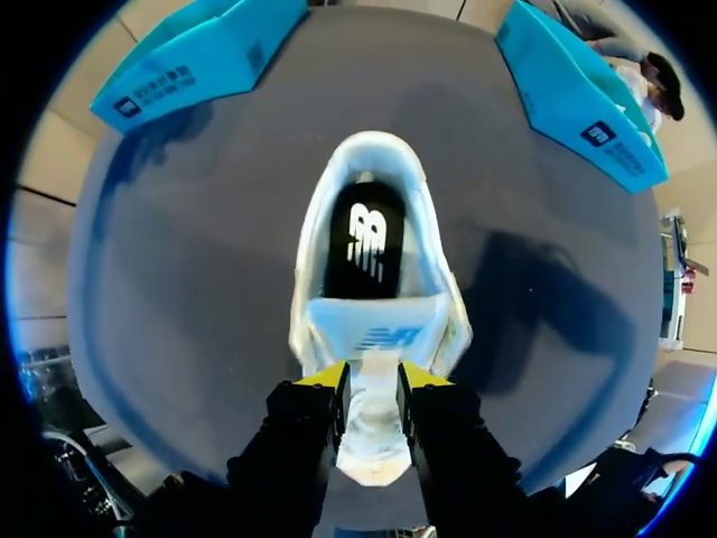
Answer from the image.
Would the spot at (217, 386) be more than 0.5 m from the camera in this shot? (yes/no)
No
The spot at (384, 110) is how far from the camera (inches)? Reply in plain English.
The camera sees the spot at (384, 110) at a depth of 9.1 in.
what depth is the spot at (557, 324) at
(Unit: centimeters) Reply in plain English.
From the viewpoint of this photo, the spot at (557, 324) is 23.6 cm away.
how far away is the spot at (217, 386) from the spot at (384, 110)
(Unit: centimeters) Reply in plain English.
The spot at (384, 110) and the spot at (217, 386) are 37.7 cm apart.
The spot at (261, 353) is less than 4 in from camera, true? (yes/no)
No
